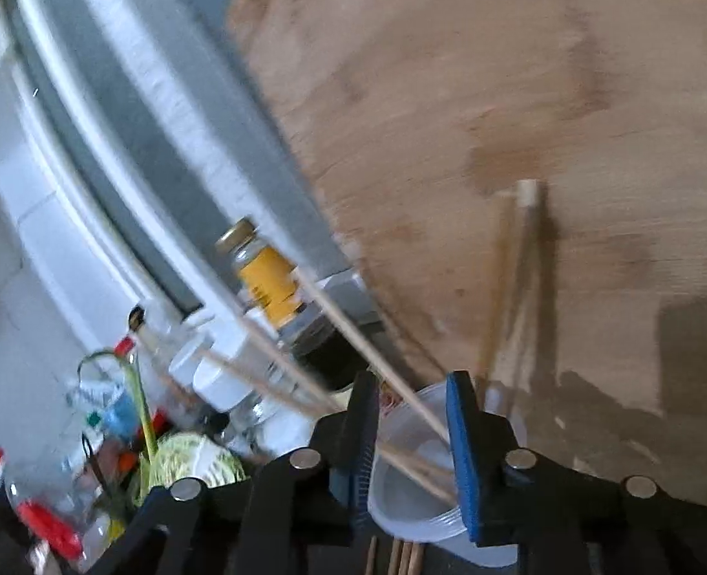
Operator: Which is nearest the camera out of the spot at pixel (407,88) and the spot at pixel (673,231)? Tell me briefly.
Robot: Closer: the spot at pixel (673,231)
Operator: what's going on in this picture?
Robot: a black two-fingered gripper is at a clear plastic cup holding wooden sticks, with a wooden panel on one side and a clutter of bottles, jars and vegetables on the other.
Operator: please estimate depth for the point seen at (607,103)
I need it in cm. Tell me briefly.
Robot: I'd estimate 9.1 centimeters.
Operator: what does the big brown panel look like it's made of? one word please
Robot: wood
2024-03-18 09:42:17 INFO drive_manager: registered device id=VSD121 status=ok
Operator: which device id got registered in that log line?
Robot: the registered device id is VSD121.
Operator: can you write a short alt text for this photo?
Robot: a robot gripper reaches toward a plastic cup of wooden sticks beside a cluttered kitchen-like counter.
